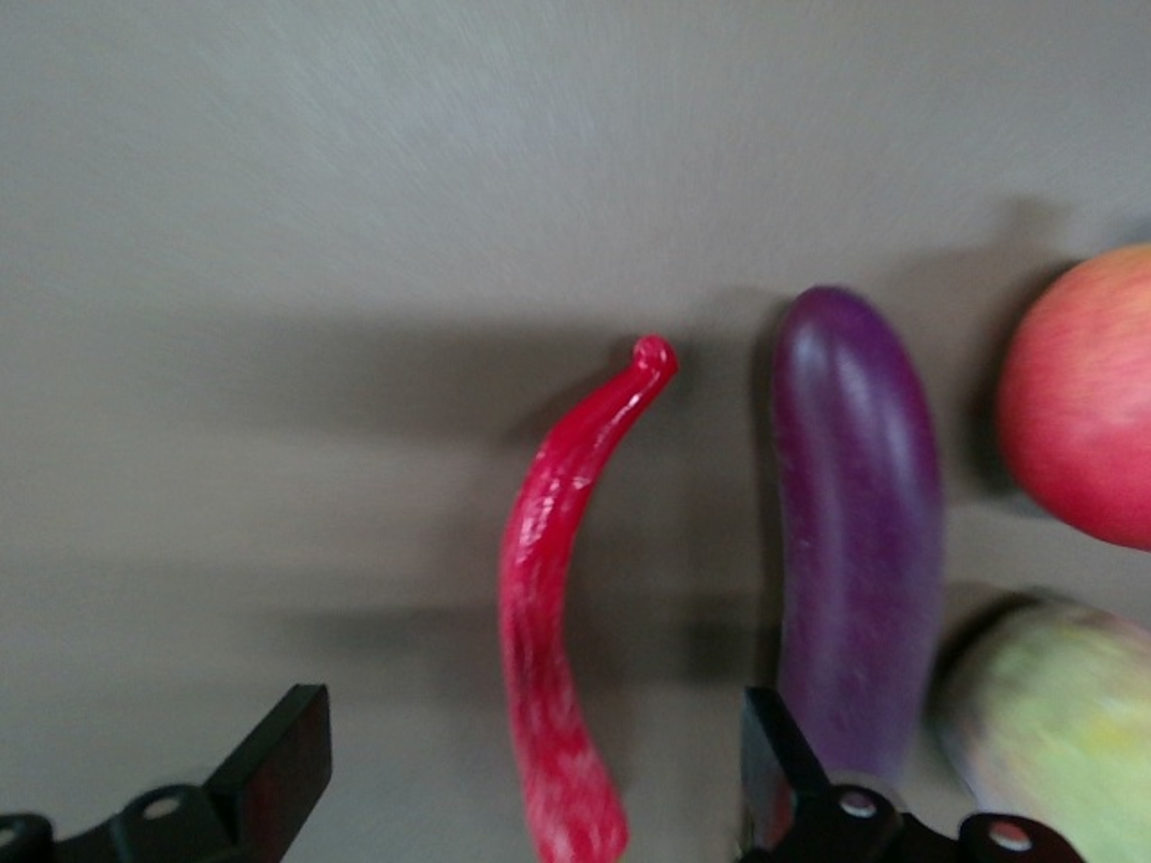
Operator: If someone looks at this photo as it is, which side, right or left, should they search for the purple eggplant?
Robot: Right
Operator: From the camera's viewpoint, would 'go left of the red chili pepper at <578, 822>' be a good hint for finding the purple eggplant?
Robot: No
